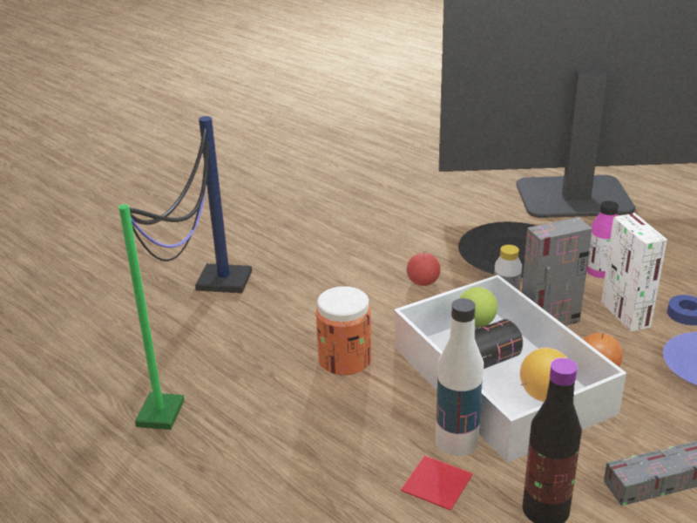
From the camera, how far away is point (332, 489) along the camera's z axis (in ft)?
3.856

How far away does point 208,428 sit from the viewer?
1283mm

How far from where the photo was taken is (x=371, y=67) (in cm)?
259.4

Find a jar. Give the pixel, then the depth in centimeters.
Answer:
(343, 330), 132.7 centimeters

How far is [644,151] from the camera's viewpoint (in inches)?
71.17

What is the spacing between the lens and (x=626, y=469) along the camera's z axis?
1143 millimetres

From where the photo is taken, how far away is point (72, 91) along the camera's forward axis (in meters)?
2.492

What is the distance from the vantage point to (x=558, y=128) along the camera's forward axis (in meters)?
1.778

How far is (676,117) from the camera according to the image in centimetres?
177.0

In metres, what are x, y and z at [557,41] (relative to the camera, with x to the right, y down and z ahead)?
(0.396, -0.418, 1.685)

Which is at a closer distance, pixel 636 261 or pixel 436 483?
pixel 436 483

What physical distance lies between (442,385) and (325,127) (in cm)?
117.2

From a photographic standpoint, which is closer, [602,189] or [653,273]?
[653,273]

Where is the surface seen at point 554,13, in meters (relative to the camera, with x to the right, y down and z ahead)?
(0.385, -0.463, 1.657)

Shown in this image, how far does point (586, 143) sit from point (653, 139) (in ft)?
0.474

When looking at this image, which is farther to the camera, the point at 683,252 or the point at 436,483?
the point at 683,252

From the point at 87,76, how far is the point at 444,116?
1293mm

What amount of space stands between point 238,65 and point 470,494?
1.791 m
